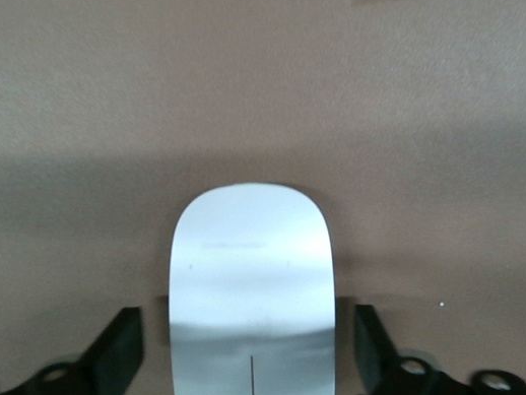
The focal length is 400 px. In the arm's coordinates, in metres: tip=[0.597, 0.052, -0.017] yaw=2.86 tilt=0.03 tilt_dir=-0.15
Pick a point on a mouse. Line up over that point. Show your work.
Mouse: pixel (251, 276)
Spot straight below the gripper: (249, 316)
Error right in the image ≈ 0.004 m
Error up in the image ≈ 0.026 m
Image right, in the arm's axes = (cos(yaw), sin(yaw)) = (cos(2.86), sin(2.86)) = (-0.961, 0.278)
Image up, in the arm's axes = (-sin(yaw), cos(yaw)) = (-0.278, -0.961)
Move = error right × image right + error up × image up = 0.004 × (-0.961, 0.278) + 0.026 × (-0.278, -0.961) = (-0.011, -0.024) m
Target = tip + move = (0.597, 0.052) + (-0.011, -0.024) = (0.586, 0.028) m
Distance to move = √((-0.011)² + (-0.024)²) = 0.026 m
Lined up already (within 0.02 m)? 0.026 ≥ 0.02, so no
